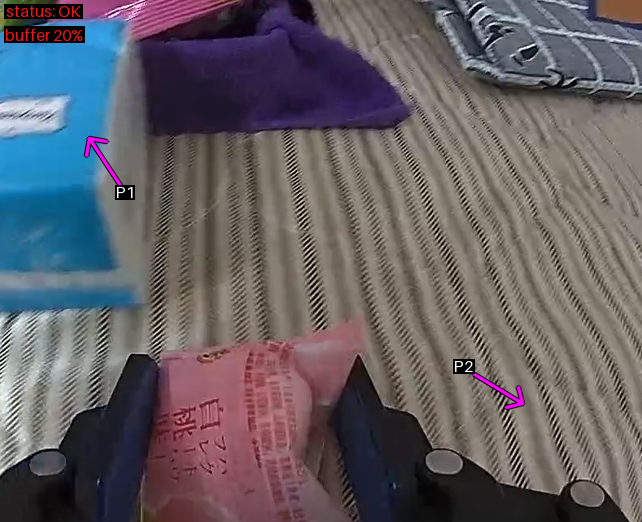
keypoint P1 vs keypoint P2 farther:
keypoint P2
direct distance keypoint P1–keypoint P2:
137 mm
